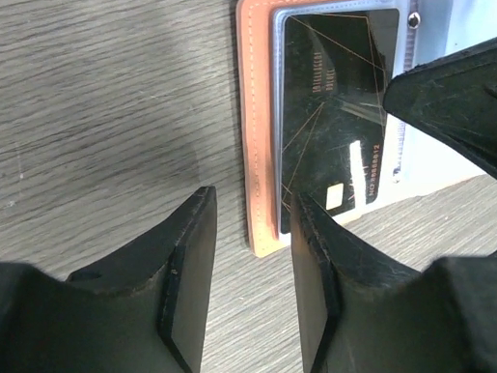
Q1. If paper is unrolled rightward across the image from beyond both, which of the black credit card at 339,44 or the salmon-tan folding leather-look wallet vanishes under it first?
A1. the black credit card

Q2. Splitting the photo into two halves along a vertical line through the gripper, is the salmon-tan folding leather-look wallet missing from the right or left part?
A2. left

